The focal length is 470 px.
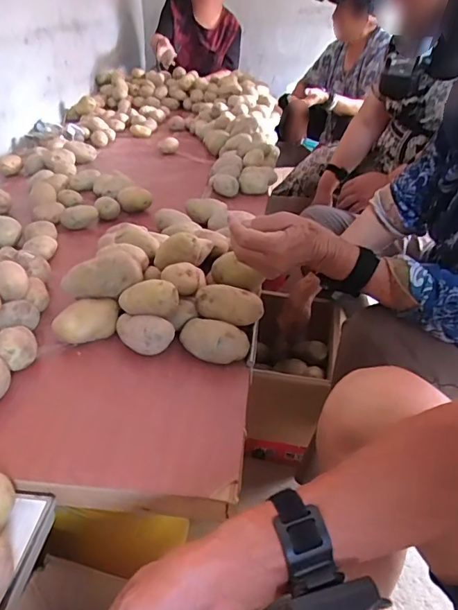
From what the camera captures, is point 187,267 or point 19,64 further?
point 19,64

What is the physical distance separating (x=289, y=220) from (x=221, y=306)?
0.486 feet

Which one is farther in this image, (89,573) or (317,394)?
(317,394)

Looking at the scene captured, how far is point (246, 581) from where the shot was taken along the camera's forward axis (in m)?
0.339

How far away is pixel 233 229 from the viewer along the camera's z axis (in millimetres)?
555

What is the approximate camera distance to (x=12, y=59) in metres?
1.348

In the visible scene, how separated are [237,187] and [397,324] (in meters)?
0.655

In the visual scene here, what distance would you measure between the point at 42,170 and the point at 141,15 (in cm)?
162.4

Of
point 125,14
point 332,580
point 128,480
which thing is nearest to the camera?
point 332,580

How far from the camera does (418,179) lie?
2.670 feet

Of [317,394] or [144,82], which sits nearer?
[317,394]

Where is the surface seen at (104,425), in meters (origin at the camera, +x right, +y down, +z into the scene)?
(-0.142, 0.138, 0.533)

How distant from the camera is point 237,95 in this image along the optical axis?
163.8 centimetres

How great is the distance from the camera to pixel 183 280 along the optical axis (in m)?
0.653

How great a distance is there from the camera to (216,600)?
33.5 centimetres

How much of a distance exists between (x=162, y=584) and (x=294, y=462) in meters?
0.674

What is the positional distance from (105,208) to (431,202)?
2.091ft

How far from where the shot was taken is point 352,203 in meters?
1.088

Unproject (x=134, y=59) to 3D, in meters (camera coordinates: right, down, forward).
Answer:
(-0.494, -1.284, 2.446)

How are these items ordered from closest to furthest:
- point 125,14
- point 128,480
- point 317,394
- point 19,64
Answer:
point 128,480 < point 317,394 < point 19,64 < point 125,14

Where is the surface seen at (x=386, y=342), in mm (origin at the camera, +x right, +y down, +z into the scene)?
(205, 49, 607)

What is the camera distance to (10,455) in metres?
0.498

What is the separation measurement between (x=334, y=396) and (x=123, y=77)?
6.152 feet
